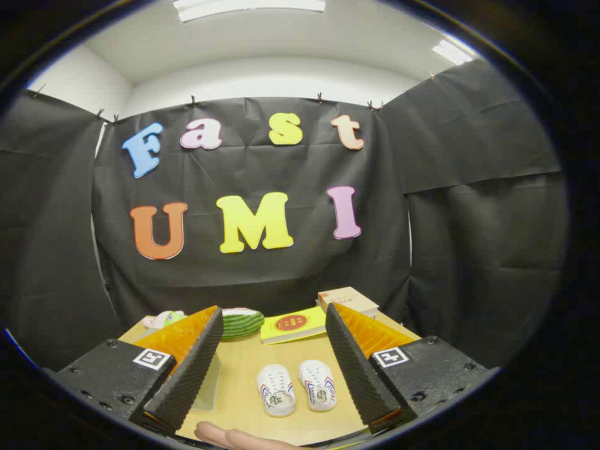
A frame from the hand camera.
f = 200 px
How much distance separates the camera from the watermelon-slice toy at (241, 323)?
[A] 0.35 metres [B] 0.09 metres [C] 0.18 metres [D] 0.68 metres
[D]
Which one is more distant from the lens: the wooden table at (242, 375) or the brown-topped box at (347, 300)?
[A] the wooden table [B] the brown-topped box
[B]
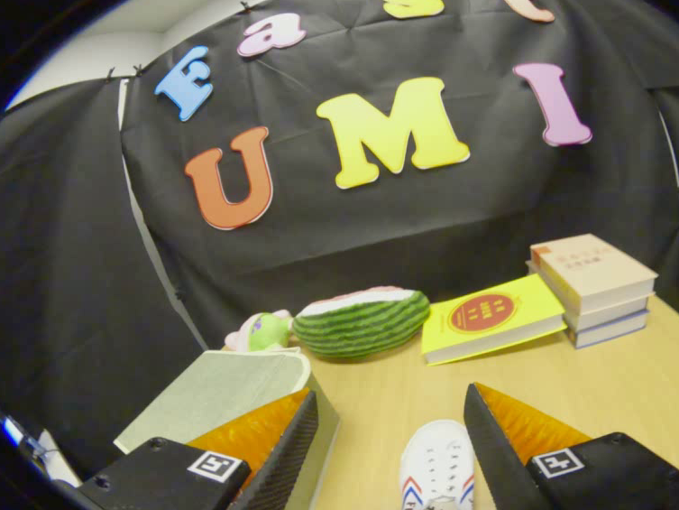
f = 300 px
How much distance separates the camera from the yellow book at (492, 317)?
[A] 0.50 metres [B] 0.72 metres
[A]
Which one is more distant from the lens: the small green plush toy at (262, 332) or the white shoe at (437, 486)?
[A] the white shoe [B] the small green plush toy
[B]
